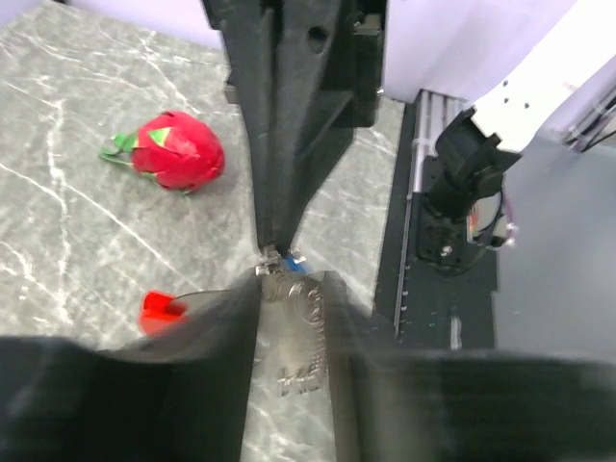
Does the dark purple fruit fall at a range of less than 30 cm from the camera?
I can't tell, because I don't see any dark purple fruit.
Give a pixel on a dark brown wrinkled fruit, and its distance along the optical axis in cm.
This photo doesn't show any dark brown wrinkled fruit.
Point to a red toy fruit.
<178, 149>
